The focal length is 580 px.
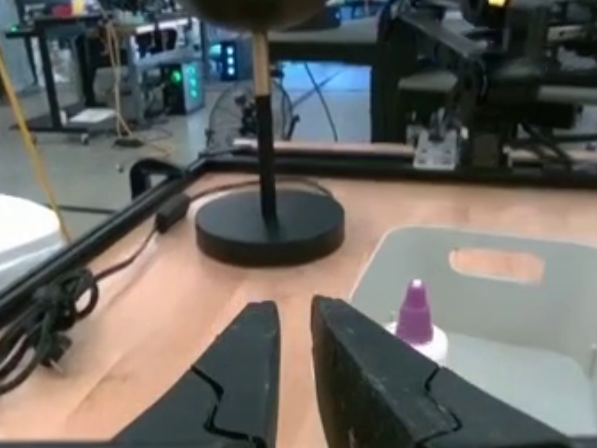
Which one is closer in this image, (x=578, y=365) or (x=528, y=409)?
(x=528, y=409)

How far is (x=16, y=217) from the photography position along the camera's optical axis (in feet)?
4.160

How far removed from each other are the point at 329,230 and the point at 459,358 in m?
0.191

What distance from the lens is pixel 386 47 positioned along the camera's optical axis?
112.4cm

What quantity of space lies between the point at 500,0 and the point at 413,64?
0.491m

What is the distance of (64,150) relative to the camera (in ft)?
12.290

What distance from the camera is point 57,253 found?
51.1 centimetres

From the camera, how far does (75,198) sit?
114.37 inches

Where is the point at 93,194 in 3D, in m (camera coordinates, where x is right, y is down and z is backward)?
(-1.093, -0.155, -2.956)

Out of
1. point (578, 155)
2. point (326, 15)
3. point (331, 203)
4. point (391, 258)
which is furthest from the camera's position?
point (326, 15)

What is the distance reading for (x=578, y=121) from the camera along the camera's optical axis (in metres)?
0.939

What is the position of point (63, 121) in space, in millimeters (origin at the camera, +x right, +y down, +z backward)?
(-1757, -761, -4108)

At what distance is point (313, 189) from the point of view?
715mm

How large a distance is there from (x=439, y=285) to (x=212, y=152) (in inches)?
19.05

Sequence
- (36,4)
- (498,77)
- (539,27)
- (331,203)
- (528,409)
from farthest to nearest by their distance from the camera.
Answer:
(36,4), (498,77), (331,203), (539,27), (528,409)

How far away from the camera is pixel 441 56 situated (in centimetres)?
74.4

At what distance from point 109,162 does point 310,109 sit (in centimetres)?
127.8

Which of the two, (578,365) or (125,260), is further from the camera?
(125,260)

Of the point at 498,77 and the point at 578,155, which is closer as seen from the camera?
the point at 498,77

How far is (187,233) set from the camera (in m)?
0.606

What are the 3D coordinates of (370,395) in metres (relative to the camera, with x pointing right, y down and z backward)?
(0.009, 0.021, -0.074)

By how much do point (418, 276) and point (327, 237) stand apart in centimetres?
15.0
